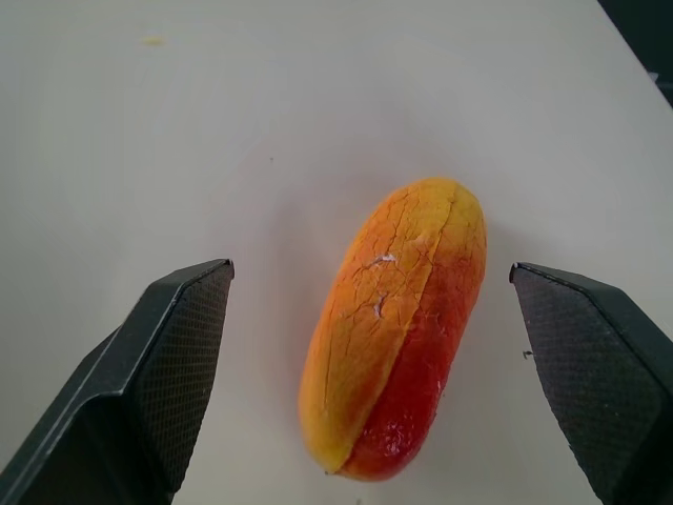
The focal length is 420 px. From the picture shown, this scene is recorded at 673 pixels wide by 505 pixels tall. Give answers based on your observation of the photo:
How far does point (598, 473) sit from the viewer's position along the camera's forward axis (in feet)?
0.22

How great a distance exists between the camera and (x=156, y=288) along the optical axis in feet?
0.24

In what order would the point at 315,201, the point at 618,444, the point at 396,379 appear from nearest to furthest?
the point at 618,444 < the point at 396,379 < the point at 315,201

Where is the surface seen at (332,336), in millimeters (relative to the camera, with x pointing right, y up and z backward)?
(1, -25, -122)

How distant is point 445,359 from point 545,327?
40 mm

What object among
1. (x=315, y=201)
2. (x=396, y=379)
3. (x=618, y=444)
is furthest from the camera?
(x=315, y=201)

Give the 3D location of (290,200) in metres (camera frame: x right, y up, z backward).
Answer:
(-0.018, 0.023, -0.188)

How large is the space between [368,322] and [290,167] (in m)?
0.10

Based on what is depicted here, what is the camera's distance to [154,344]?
0.06 meters

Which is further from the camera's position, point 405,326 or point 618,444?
point 405,326

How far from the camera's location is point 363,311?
0.12 m

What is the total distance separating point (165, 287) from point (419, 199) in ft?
0.32

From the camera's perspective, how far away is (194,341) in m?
0.08

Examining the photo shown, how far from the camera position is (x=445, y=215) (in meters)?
0.14

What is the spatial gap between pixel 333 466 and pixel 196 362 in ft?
0.19

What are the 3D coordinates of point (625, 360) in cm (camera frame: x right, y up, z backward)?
(4.5, -1.7, -6.3)

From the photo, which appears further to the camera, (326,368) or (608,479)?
(326,368)

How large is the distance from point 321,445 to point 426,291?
0.05 metres

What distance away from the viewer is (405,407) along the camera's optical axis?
0.365 ft

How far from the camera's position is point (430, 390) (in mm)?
116

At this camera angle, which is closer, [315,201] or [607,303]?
[607,303]

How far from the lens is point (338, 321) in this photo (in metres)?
0.12
